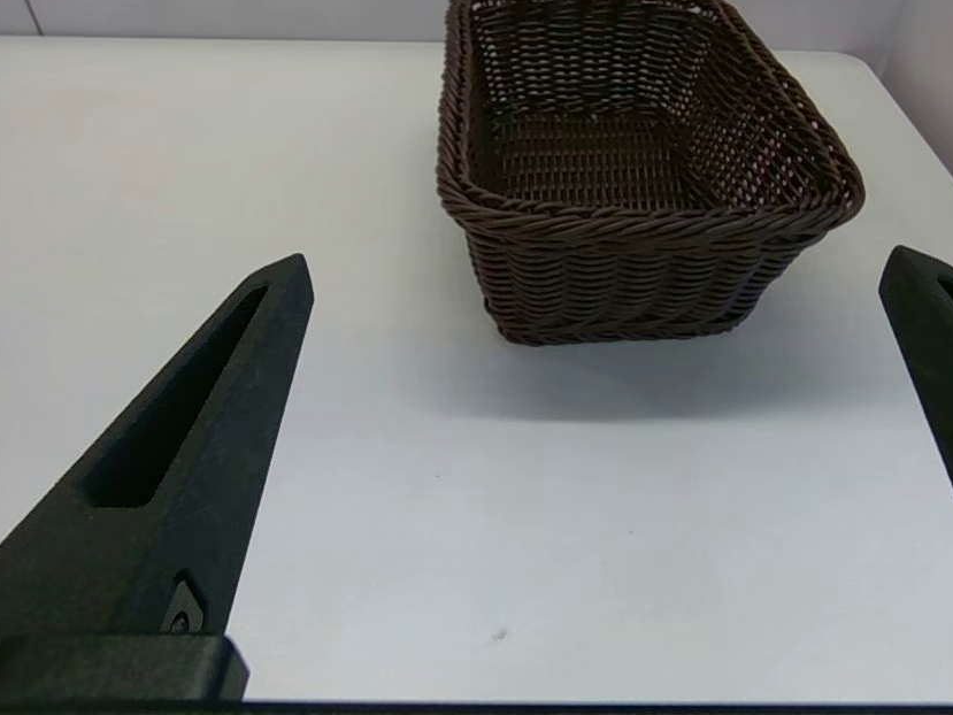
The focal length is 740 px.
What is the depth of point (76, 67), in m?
0.67
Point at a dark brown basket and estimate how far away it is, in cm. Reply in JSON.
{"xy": [635, 158], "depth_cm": 53.5}
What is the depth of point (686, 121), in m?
0.54
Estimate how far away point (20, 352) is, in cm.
38.3
